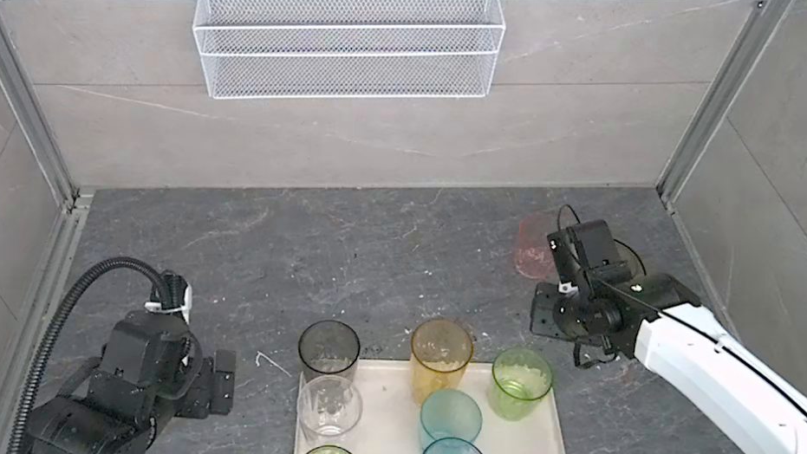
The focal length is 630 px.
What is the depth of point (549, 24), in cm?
100.2
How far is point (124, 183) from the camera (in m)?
1.264
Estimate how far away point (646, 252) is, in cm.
115.4
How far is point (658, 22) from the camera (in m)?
1.008
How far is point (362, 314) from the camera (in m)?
1.057
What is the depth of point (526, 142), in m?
1.214
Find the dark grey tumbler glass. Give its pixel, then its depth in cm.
(324, 348), 85.8 cm
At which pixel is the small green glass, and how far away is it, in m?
(521, 376), 0.953 m
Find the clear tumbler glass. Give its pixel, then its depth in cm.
(329, 405), 86.9 cm
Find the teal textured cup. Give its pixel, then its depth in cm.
(446, 413), 87.8 cm
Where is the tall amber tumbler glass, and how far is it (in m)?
(442, 346), 0.856 m
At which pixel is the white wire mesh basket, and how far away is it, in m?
(244, 53), 0.957 m
